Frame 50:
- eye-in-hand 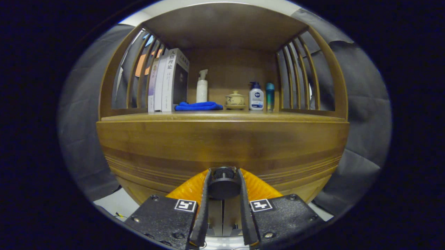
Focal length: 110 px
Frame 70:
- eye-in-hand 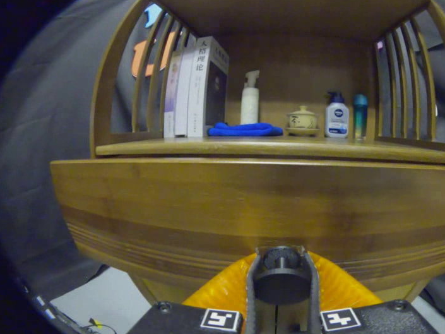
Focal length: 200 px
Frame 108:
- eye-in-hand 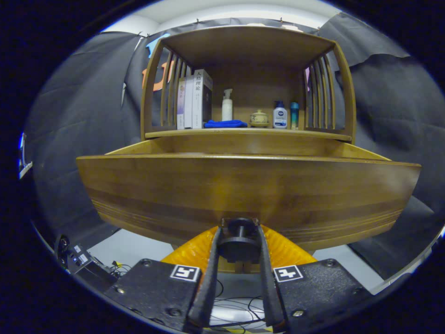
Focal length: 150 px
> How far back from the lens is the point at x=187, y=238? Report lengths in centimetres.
around 16.0 cm
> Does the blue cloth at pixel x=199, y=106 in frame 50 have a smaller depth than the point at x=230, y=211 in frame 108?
no
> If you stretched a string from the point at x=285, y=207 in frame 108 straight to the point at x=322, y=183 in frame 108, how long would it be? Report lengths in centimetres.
around 4.6 cm
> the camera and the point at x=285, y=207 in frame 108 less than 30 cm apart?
yes
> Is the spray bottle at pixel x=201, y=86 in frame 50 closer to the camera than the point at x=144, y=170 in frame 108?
no
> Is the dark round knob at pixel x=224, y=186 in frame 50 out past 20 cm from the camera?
no
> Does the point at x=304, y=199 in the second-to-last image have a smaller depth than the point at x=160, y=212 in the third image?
yes
